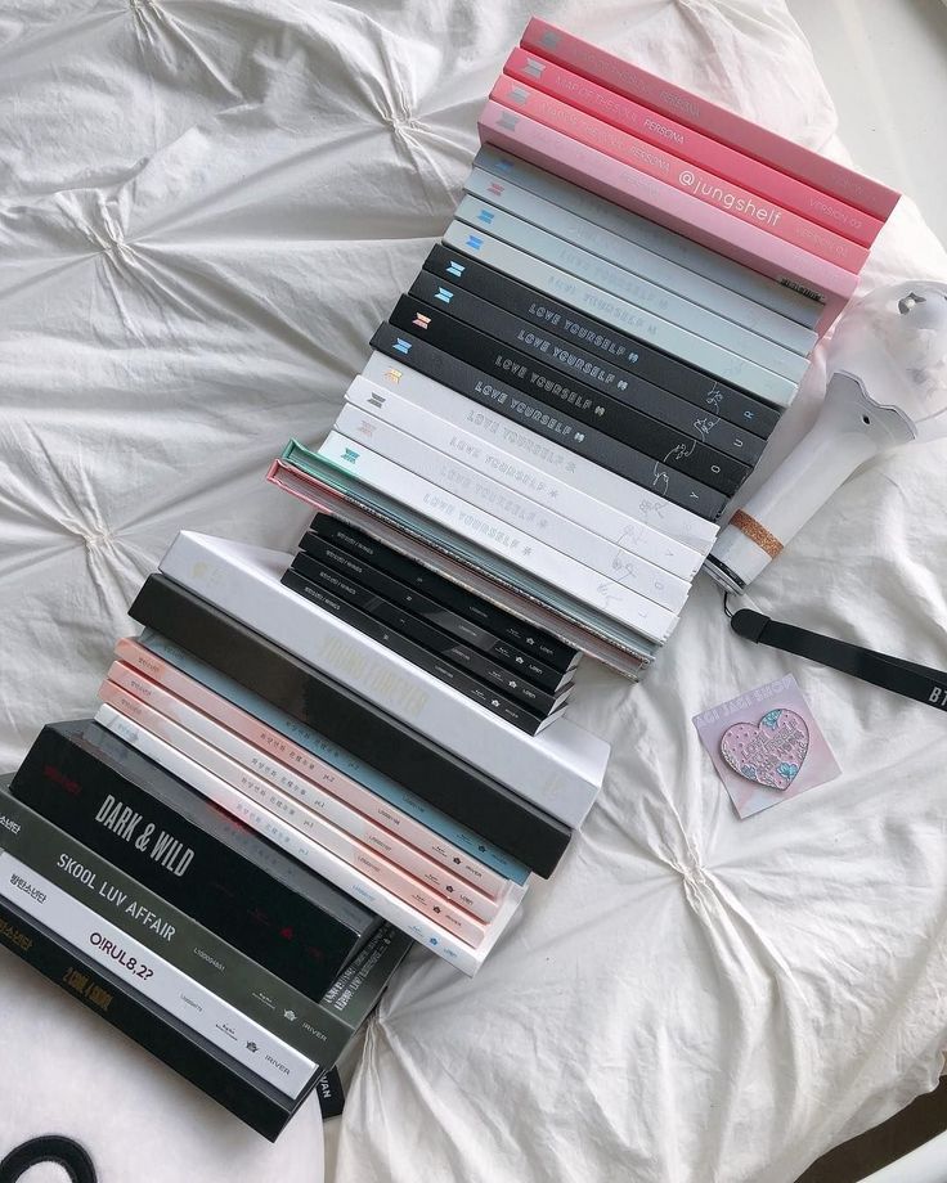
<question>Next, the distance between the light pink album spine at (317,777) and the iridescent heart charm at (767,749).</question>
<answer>236 mm</answer>
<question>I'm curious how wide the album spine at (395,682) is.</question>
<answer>38 mm</answer>
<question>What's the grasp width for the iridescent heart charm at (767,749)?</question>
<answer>45 mm</answer>
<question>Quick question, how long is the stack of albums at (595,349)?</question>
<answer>265 mm</answer>
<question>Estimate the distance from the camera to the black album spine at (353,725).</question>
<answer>753 mm</answer>
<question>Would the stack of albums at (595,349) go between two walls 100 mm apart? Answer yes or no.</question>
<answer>no</answer>
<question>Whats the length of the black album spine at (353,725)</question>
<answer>238 mm</answer>
